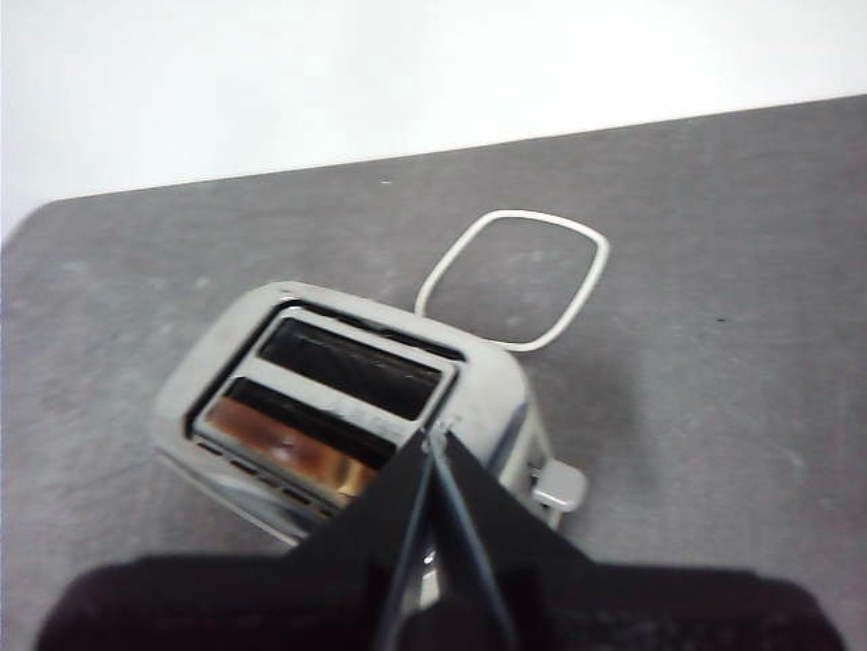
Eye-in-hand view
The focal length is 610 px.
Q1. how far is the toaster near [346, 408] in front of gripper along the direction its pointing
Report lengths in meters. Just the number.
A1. 0.214

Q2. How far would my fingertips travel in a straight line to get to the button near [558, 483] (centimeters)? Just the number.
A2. 25.3

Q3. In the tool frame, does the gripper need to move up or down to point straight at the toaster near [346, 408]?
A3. down

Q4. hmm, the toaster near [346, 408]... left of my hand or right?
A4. left

